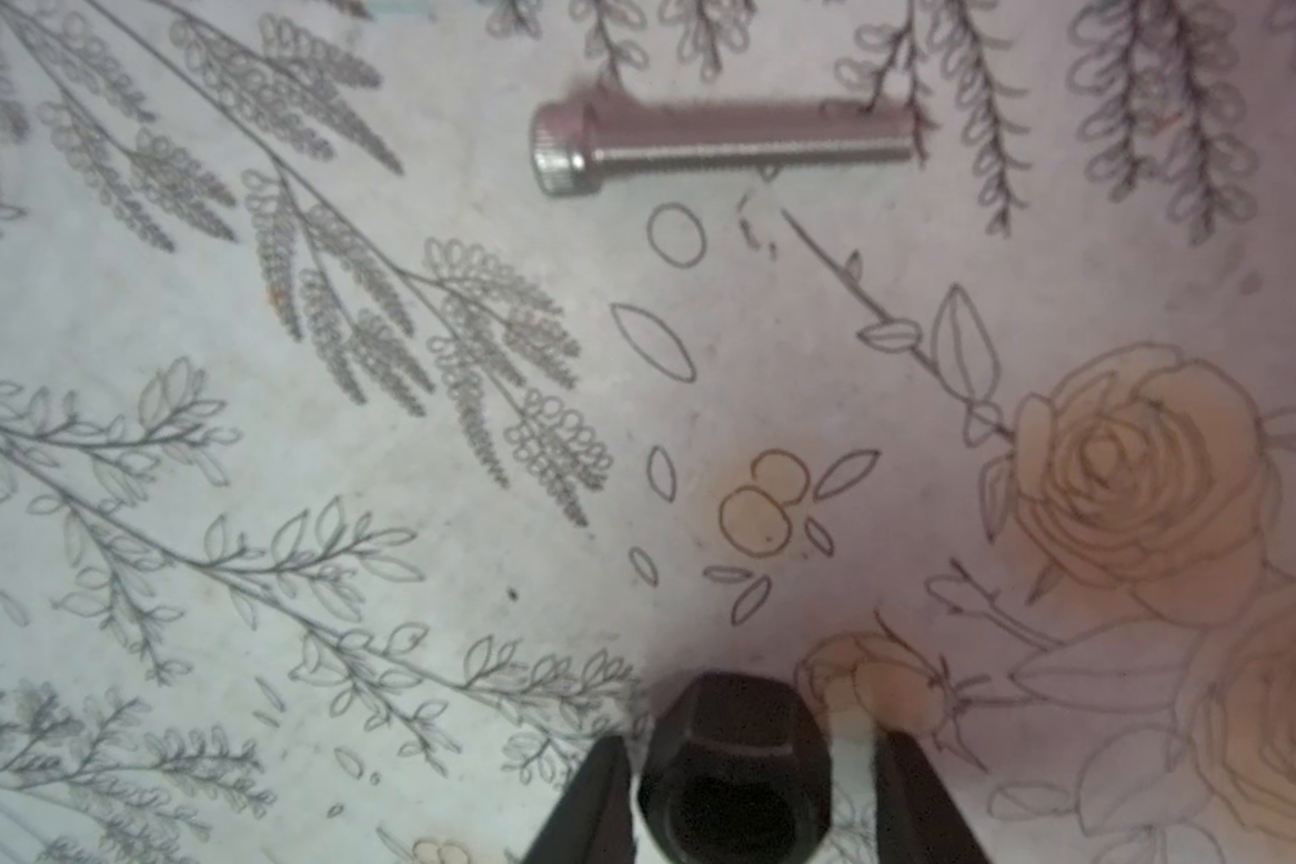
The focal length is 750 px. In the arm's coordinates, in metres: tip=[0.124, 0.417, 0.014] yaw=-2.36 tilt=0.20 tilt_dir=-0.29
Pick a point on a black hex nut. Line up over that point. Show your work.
Black hex nut: pixel (733, 795)
Where the gripper would land: (757, 787)
Offset right in the picture: about -0.002 m
Offset up in the picture: about 0.004 m
Picture right, in the arm's axes = (cos(yaw), sin(yaw)) = (cos(-2.36), sin(-2.36)) = (-0.710, -0.704)
Picture up, in the arm's axes = (-sin(yaw), cos(yaw)) = (0.704, -0.710)
Move = offset right * picture right + offset up * picture up = -0.002 * (-0.710, -0.704) + 0.004 * (0.704, -0.710) = (0.004, -0.001) m
Goal = tip + move = (0.124, 0.417) + (0.004, -0.001) = (0.128, 0.416) m
Length of the move = sqrt(0.004^2 + (-0.001)^2) = 0.004 m
Lined up before moving (within 0.02 m)? 0.004 < 0.02, so yes
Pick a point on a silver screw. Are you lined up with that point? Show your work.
Silver screw: pixel (719, 139)
Where the gripper would land: (757, 787)
Offset right in the picture: about -0.004 m
Offset up in the picture: about 0.074 m
Picture right, in the arm's axes = (cos(yaw), sin(yaw)) = (cos(-2.36), sin(-2.36)) = (-0.710, -0.704)
Picture up, in the arm's axes = (-sin(yaw), cos(yaw)) = (0.704, -0.710)
Move = offset right * picture right + offset up * picture up = -0.004 * (-0.710, -0.704) + 0.074 * (0.704, -0.710) = (0.055, -0.050) m
Goal = tip + move = (0.124, 0.417) + (0.055, -0.050) = (0.179, 0.367) m
Length of the move = sqrt(0.055^2 + (-0.050)^2) = 0.074 m
Lined up (within 0.02 m)? 0.074 >= 0.02, so no
